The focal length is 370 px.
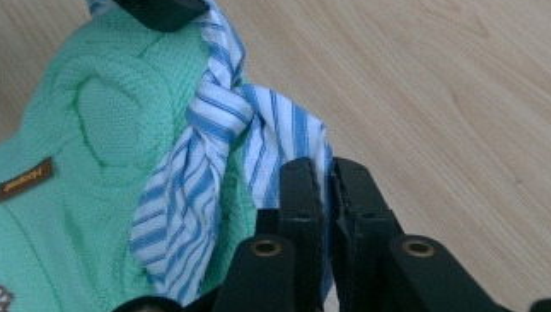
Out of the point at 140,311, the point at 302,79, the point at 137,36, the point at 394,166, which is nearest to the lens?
the point at 140,311

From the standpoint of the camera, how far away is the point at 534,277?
162 millimetres

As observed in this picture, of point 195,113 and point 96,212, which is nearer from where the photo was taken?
point 195,113

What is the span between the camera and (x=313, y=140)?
0.092m

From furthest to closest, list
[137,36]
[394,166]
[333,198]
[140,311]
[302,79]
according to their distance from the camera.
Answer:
[302,79], [394,166], [137,36], [333,198], [140,311]

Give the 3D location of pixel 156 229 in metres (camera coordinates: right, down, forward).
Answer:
(-0.032, 0.020, 0.101)

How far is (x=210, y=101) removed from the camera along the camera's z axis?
0.102 metres

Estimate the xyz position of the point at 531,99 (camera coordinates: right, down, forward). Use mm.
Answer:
(144, -32, 202)

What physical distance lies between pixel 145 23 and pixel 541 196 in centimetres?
19.6

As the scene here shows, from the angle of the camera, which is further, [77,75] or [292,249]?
[77,75]

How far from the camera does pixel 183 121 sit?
0.134 m

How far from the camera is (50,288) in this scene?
6.34 inches

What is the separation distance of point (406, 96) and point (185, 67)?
0.416ft

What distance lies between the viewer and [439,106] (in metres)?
0.202

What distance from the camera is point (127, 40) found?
0.140 meters

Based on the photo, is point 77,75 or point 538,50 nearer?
point 77,75

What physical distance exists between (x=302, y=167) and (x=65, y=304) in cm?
13.0

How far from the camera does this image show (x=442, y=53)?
0.714 feet

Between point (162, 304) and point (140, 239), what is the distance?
4.8 centimetres

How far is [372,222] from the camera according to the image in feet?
0.232

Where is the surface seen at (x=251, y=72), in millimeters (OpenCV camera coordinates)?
(-13, -48, 215)

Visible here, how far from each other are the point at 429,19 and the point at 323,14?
0.066 metres

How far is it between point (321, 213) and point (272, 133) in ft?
0.100
